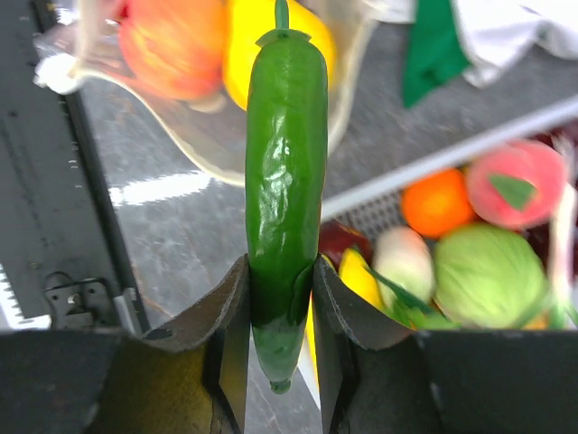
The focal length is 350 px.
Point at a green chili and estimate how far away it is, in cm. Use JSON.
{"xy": [284, 181], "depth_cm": 12.0}
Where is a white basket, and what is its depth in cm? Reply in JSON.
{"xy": [410, 175], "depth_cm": 29.7}
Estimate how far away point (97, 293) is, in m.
0.40
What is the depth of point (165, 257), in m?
0.40
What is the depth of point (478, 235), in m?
0.32
